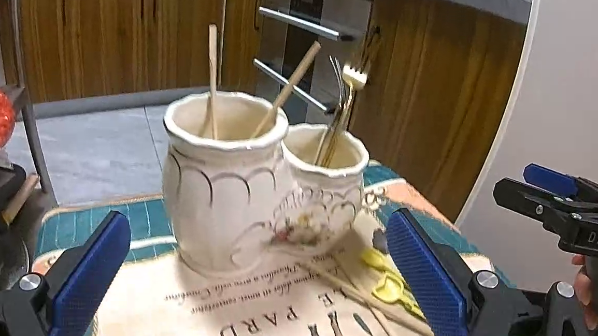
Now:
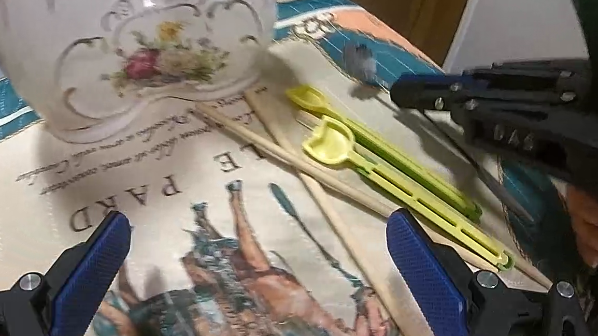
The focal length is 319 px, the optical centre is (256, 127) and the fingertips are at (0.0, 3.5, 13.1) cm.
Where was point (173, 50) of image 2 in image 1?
[303, 229]
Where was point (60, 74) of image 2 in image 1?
[238, 240]
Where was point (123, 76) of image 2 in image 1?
[269, 242]
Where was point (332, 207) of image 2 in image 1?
[390, 327]
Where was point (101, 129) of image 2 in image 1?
[238, 271]
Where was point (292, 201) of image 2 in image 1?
[367, 324]
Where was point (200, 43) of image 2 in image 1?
[320, 226]
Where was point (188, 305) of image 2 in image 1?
out of view
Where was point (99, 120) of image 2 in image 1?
[240, 266]
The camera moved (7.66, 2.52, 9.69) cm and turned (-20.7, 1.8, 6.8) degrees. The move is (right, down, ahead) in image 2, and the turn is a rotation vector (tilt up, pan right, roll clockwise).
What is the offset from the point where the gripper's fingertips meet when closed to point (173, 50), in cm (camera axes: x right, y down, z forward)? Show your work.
Same point in image 1: (303, 229)
Lens distortion: small
Without the rotation = (303, 229) rotated by (20.7, -1.8, -6.8) degrees = (295, 105)
Disparity in x = 295 - 173 = 122 px
Pixels from centre = 295 - 256 = 39 px
Depth = (focal length * move right - pixels from centre * move ahead) / disparity = (319 * 7.66 - 39 * 9.69) / 122 = (2443.54 - 377.91) / 122 = 2065.63 / 122 = 16.9 cm
Right of the camera ≈ -4.6 cm
Down from the camera ≈ -4.3 cm
Offset = (right, down, depth) - fingertips = (-4.6, -4.3, 16.9) - (0.0, 3.5, 13.1) = (-4.6, -7.8, 3.8) cm
Between the fingers? no
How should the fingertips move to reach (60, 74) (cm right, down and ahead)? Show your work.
Same point in image 1: (238, 240)
Lens distortion: too large to triangulate
Estimated depth ≈ 12.7 cm
Right of the camera ≈ -9.1 cm
Down from the camera ≈ -2.5 cm
Offset = (right, down, depth) - fingertips = (-9.1, -2.5, 12.7) - (0.0, 3.5, 13.1) = (-9.1, -6.0, -0.4) cm
Between the fingers? no
